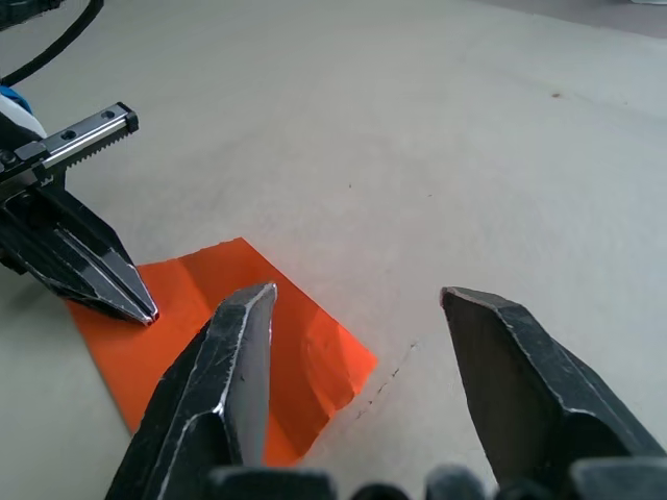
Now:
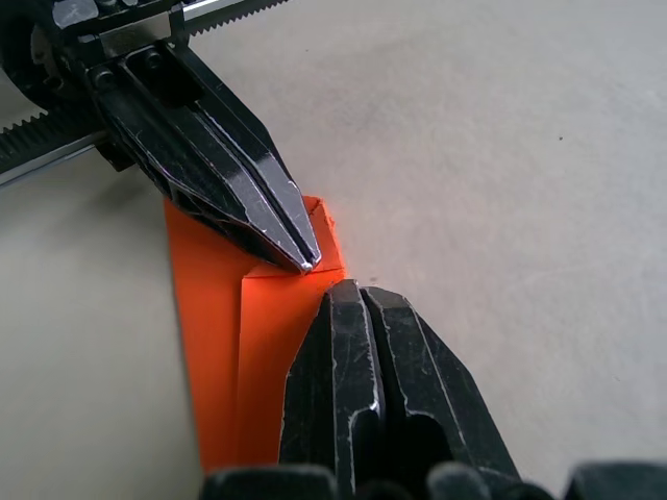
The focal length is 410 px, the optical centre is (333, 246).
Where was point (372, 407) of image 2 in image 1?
on the gripper
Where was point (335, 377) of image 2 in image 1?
on the gripper
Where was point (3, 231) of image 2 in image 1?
out of view
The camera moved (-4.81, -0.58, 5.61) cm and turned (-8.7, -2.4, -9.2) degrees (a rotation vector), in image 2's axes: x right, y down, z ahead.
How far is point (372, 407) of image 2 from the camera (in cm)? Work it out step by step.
Same point in image 1: it moves with the camera, so can't triangulate
Depth by eye ~ 5.9 cm
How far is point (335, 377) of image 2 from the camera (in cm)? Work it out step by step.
Same point in image 1: it moves with the camera, so can't triangulate
Depth by eye ~ 6.3 cm
